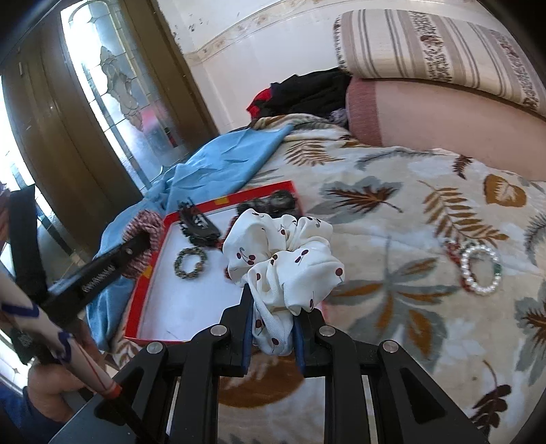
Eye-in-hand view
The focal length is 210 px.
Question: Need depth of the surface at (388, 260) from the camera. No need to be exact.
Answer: About 9 inches

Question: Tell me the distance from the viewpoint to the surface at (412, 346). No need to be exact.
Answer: About 6 inches

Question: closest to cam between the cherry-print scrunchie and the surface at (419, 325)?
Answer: The cherry-print scrunchie

